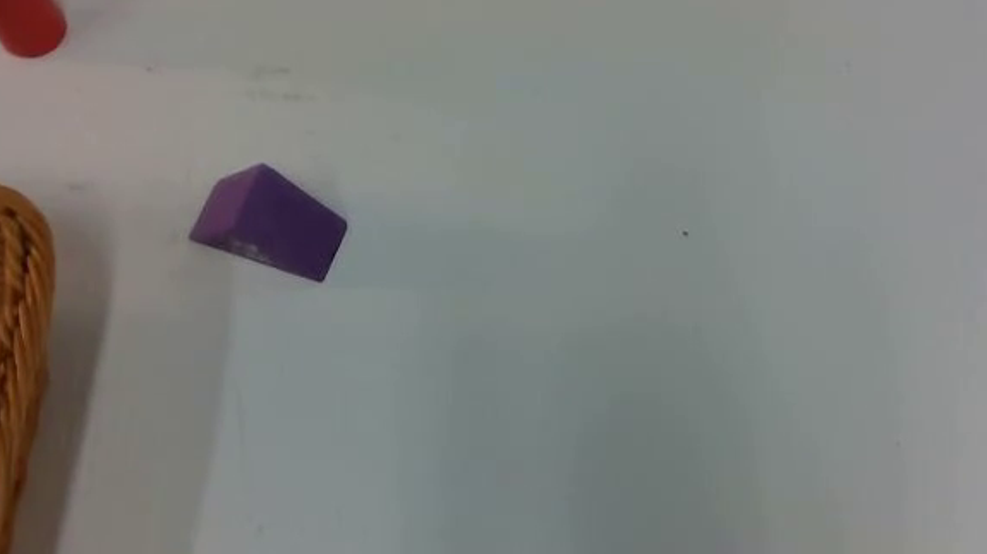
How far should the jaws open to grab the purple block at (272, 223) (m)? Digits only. 0.035
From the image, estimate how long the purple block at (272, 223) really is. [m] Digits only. 0.058
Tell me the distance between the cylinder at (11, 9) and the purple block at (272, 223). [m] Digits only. 0.150
